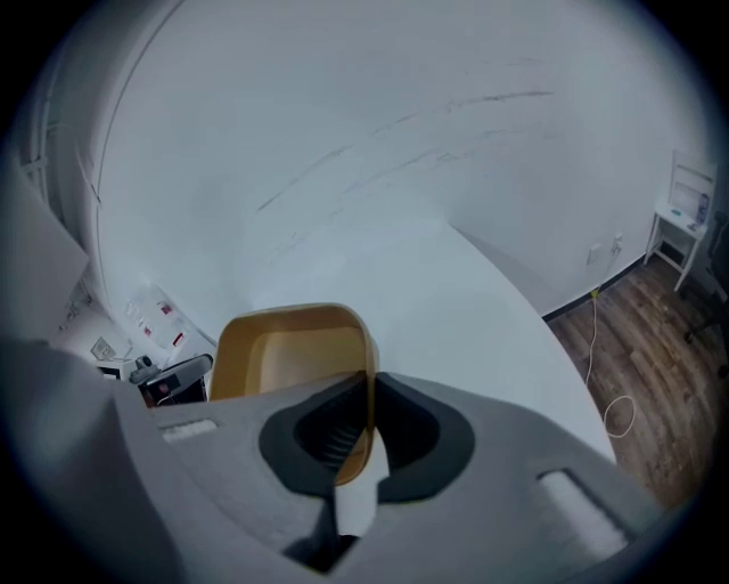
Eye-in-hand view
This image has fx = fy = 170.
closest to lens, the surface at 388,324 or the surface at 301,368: The surface at 301,368
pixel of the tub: 291,348
